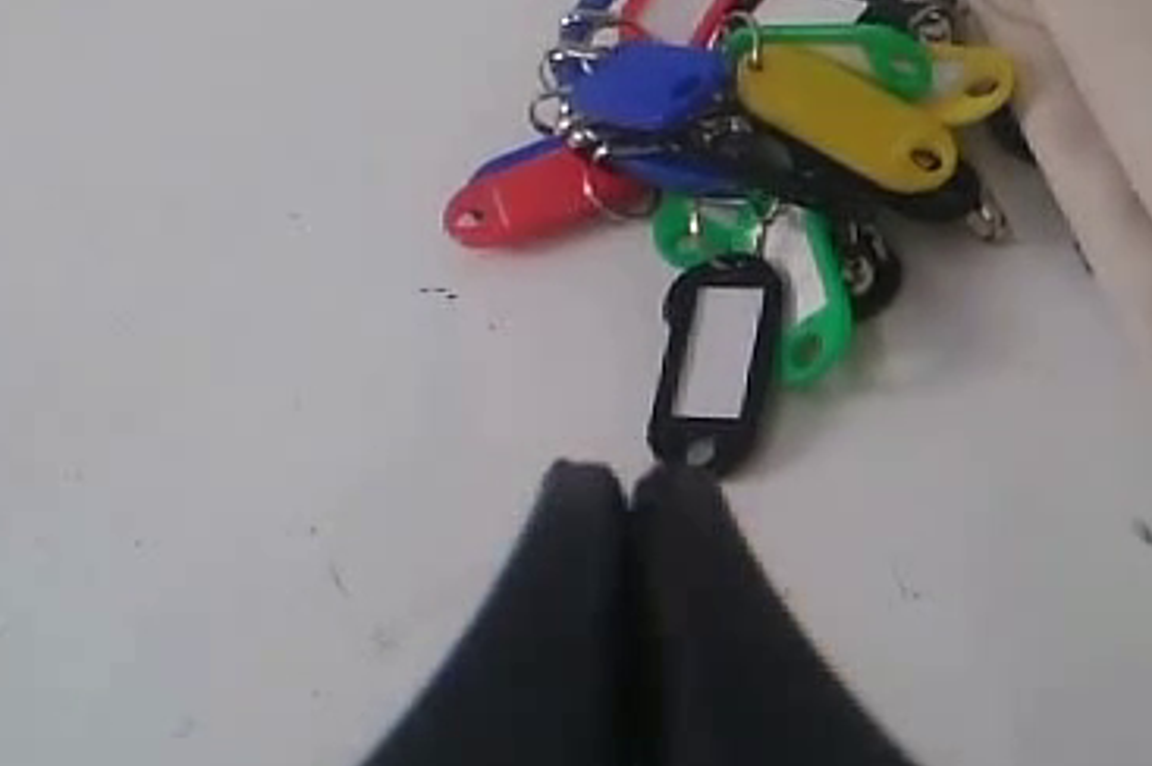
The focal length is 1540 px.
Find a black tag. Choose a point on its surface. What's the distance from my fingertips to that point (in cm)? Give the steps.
Where the fingertips would meet: at (629, 577), depth ≈ 12.0 cm
Black tag: at (726, 306), depth ≈ 28.5 cm
Ahead = object depth − fingertip depth = 28.5 − 12.0 = 16.5 cm
Right of the fingertips ≈ 2.0 cm
Down from the fingertips ≈ -0.6 cm
Straight-line distance = √(ahead² + right² + down²) = √(16.5² + 2.0² + (-0.6)²) = 16.6 cm
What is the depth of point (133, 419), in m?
0.303
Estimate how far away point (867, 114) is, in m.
0.295
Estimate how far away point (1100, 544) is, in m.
0.247
